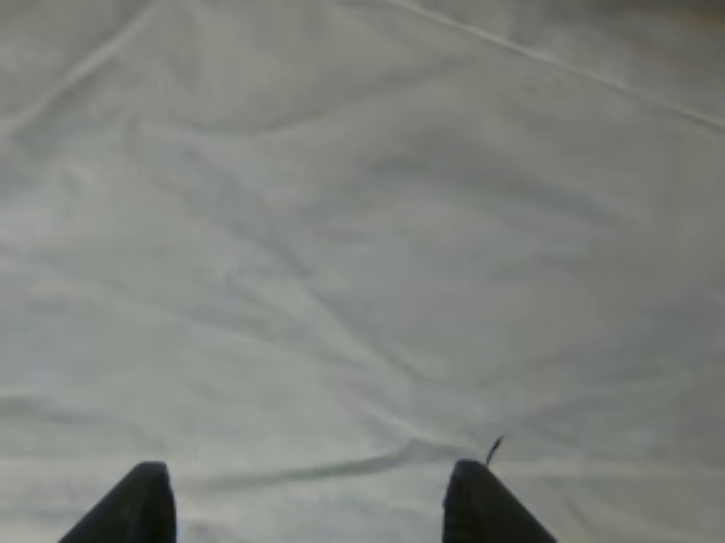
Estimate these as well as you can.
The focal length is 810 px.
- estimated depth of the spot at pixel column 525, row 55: 20 centimeters
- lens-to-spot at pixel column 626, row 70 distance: 19 centimeters
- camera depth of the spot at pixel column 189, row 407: 25 centimeters
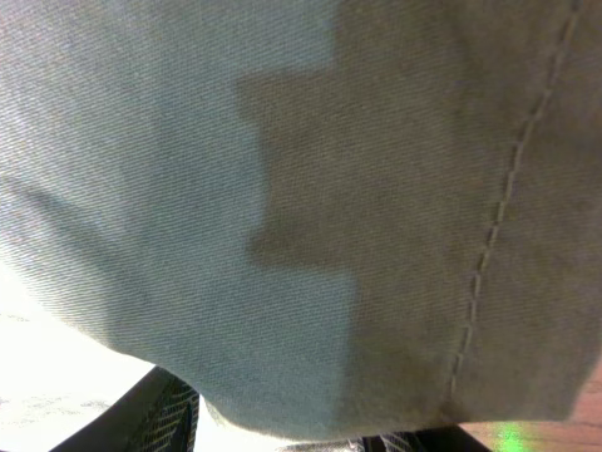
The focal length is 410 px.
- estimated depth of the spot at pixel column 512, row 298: 6 centimeters
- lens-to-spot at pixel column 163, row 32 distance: 5 centimeters
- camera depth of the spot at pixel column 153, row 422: 6 centimeters
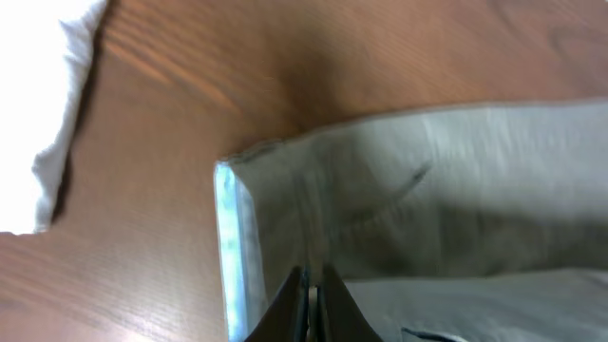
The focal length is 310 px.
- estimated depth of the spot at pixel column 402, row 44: 31 centimeters
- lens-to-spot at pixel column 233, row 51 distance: 26 centimeters
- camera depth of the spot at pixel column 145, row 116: 24 centimeters
